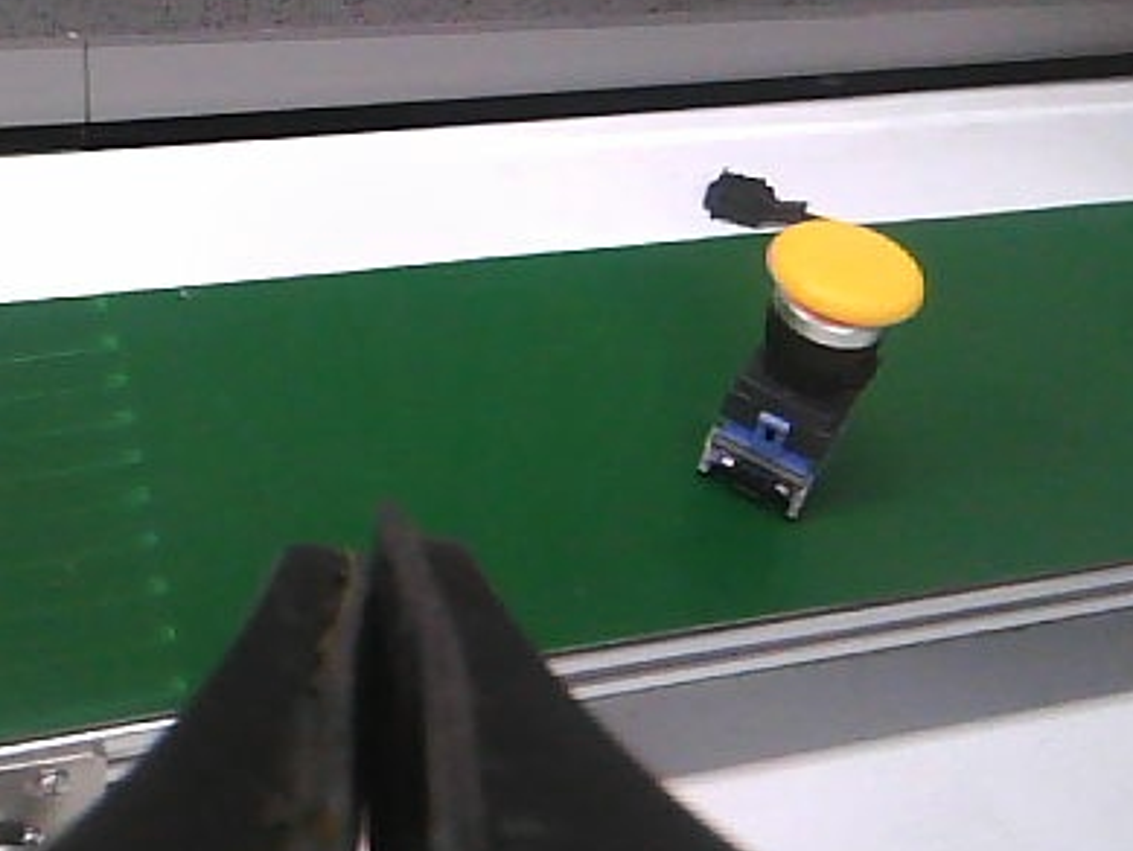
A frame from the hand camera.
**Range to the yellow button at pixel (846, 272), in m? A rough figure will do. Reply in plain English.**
The yellow button at pixel (846, 272) has a depth from the camera of 0.34 m.

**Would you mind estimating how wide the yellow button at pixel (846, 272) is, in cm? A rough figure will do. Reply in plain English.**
From the image, the width of the yellow button at pixel (846, 272) is estimated at 4 cm.

